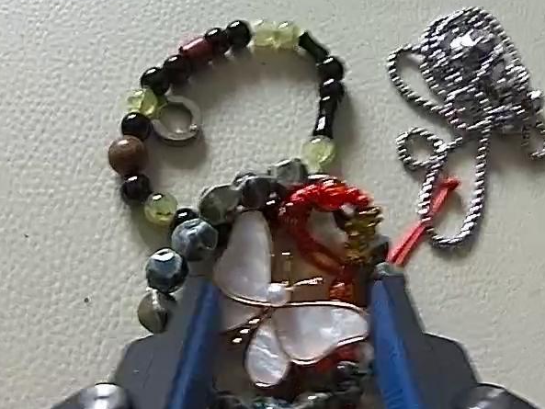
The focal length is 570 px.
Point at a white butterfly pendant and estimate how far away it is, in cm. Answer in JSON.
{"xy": [298, 330], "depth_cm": 12.3}
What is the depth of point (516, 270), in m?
0.15
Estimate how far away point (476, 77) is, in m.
0.17
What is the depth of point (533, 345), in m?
0.14
